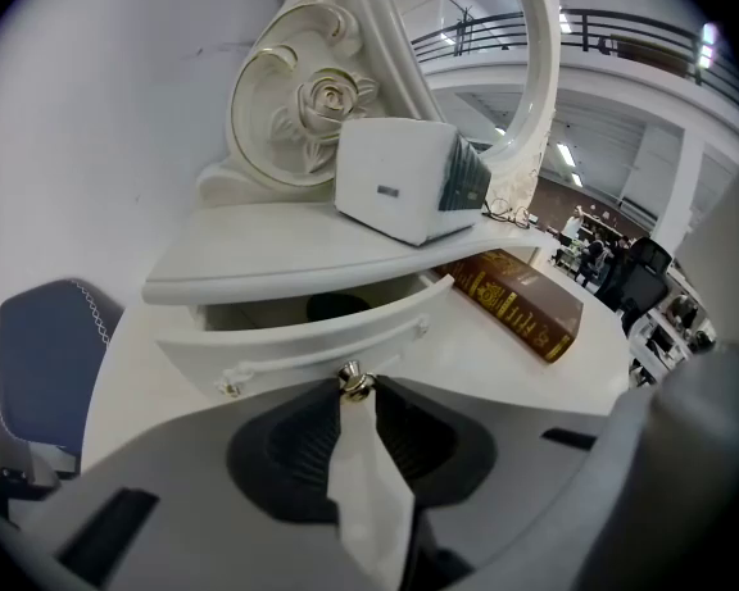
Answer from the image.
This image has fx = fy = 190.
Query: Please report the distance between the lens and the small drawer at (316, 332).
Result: 84mm from the camera.
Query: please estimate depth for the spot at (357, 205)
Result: Around 134mm.
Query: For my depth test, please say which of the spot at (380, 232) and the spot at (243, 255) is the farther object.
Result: It's the spot at (380, 232).
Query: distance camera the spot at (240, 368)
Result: Estimated at 77mm.
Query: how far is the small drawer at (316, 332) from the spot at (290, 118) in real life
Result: That's roughly 176mm.
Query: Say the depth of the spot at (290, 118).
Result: Looks like 120mm.
